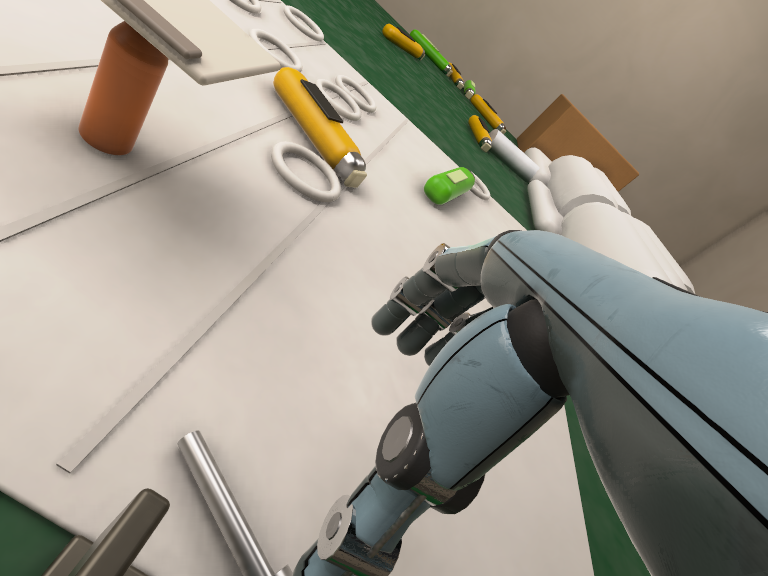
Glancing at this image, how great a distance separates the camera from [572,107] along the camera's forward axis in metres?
1.760

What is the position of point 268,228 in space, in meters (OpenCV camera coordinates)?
(-0.121, -0.062, 0.458)

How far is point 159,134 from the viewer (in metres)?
0.439

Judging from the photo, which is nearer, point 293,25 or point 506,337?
point 506,337

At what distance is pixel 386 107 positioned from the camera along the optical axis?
1027mm

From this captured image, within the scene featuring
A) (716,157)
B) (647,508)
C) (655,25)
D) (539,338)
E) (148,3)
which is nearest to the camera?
(647,508)

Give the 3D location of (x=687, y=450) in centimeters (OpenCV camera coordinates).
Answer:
(3.8, 2.1, 5.5)

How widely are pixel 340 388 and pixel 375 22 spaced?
5.594 ft

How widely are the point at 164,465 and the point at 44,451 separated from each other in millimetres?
59

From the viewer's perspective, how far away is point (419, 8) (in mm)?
2327

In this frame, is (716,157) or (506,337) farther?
(716,157)

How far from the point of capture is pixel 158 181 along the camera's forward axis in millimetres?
397

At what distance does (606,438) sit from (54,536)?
0.260m

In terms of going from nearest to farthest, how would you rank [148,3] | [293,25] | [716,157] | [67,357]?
1. [67,357]
2. [148,3]
3. [293,25]
4. [716,157]

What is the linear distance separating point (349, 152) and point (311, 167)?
0.191ft

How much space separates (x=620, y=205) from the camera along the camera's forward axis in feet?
4.800

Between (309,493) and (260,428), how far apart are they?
57mm

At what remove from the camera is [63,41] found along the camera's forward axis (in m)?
0.433

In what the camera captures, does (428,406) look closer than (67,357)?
Yes

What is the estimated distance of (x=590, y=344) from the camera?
0.262ft

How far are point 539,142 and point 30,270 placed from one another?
1906mm

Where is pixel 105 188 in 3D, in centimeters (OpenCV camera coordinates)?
(-22.4, -8.0, 35.1)

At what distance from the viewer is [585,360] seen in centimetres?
7.9
